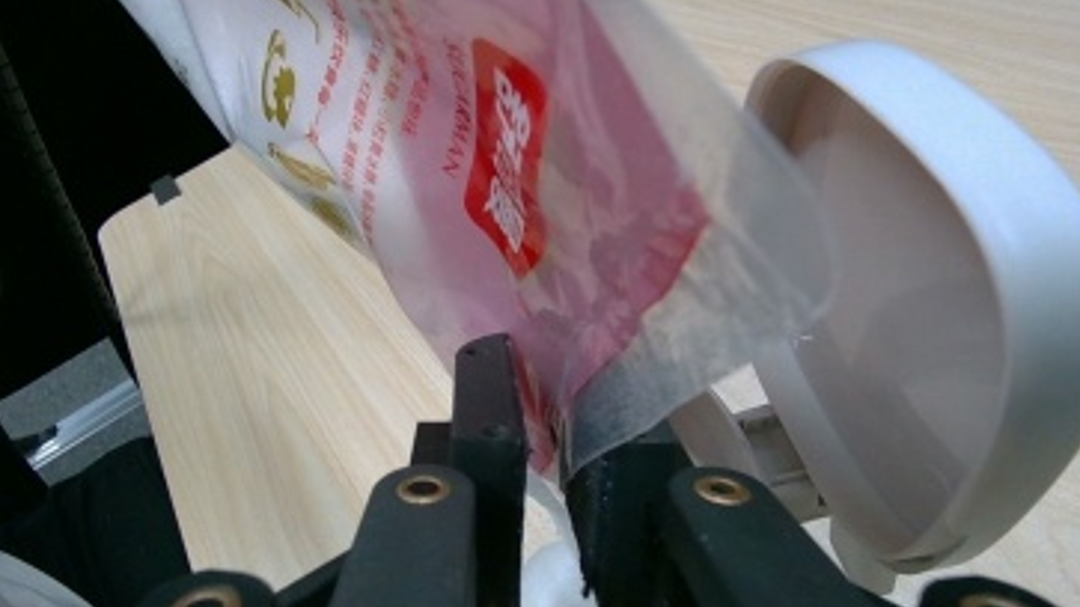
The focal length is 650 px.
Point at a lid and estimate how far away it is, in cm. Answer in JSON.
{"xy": [992, 266], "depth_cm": 6.8}
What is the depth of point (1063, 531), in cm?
20.1
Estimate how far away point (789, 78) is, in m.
0.107
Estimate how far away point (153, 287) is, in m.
0.452
